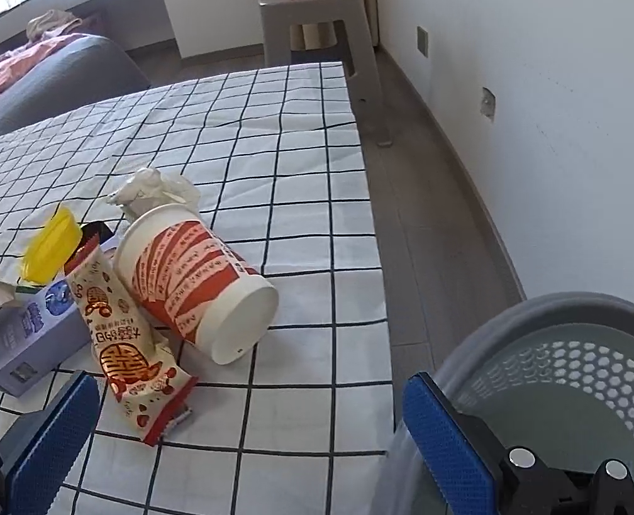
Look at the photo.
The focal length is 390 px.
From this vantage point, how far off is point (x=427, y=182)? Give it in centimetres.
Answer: 100.8cm
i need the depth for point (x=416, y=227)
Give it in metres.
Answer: 0.901m
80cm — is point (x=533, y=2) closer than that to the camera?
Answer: yes
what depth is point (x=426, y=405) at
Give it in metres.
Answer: 0.100m
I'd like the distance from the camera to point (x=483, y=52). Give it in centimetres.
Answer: 70.7cm
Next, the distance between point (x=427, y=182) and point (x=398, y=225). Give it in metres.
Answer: 0.191m
